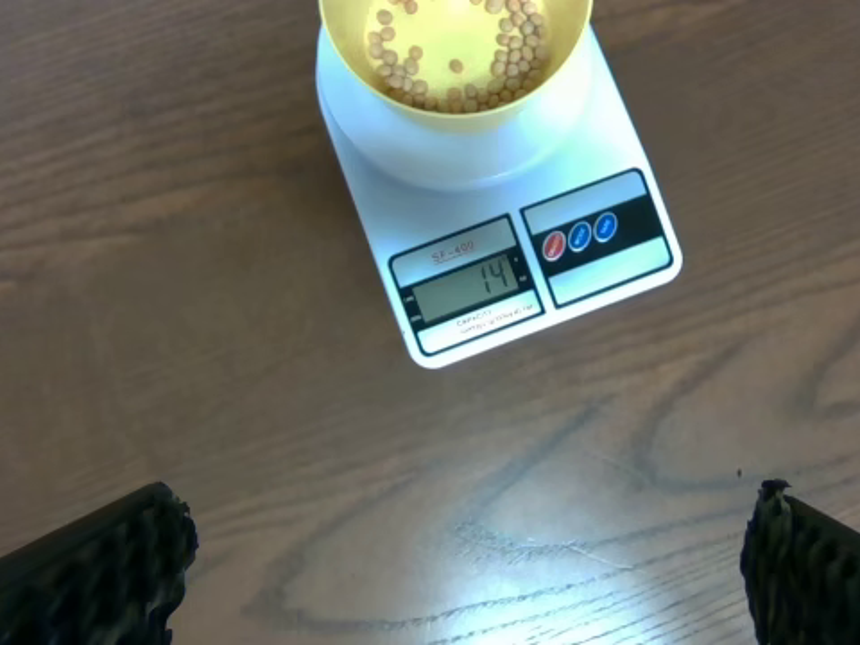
| the white scale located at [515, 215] side relative to gripper (left/right) | right |
| the yellow bowl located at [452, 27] L-R distance from jaws | left by 1.1 cm |
| sensor-to-yellow bowl distance | 29.2 cm |
| forward reach from the jaw tips to the white scale | 22.6 cm |
